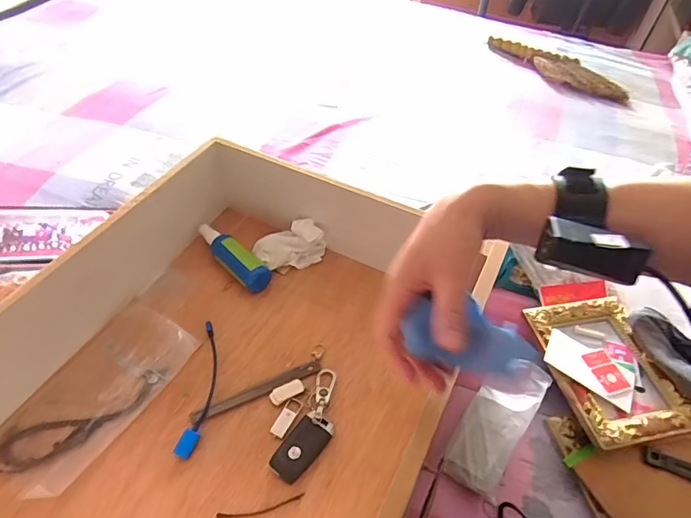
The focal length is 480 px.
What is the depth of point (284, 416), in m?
0.51
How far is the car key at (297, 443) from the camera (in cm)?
48.7
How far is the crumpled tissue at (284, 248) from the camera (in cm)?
65.0
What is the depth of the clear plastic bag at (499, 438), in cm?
53.7
